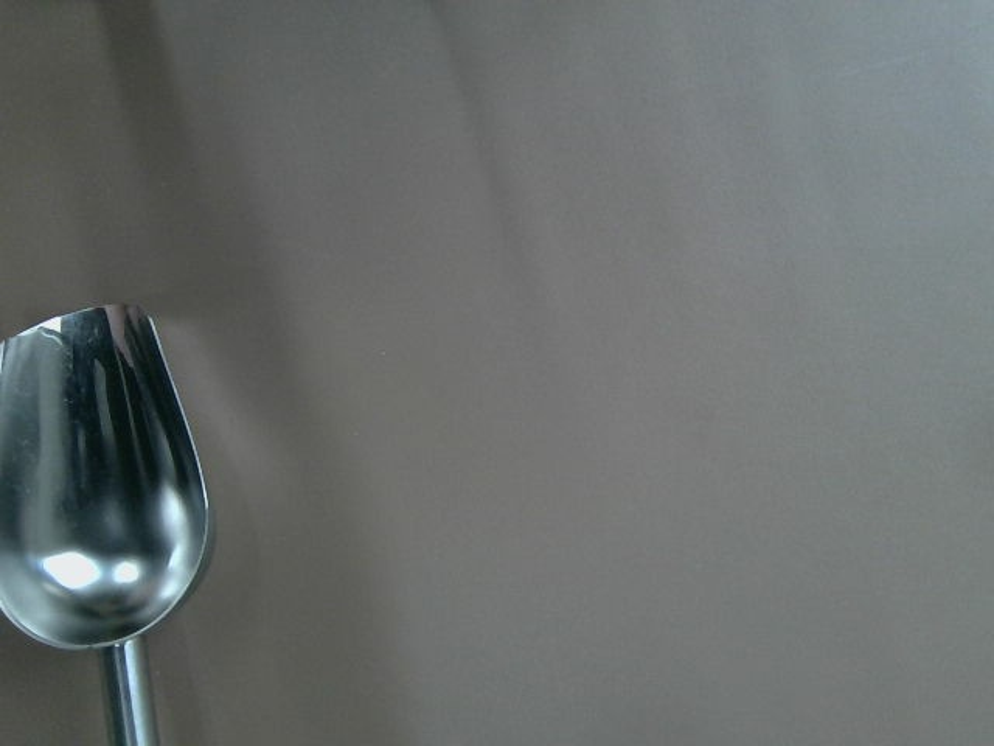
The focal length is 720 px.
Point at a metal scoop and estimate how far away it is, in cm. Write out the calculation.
Location: (101, 482)
Endpoints: (104, 306), (104, 670)
Span in pixels = 670 − 306 = 364 px
Actual span ≈ 15.5 cm
Distance = focal length × actual span ÷ span in pixels = 720 × 15.5 ÷ 364 = 30.7 cm
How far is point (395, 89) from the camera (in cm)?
33.2
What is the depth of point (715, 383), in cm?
33.7
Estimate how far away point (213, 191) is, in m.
0.33
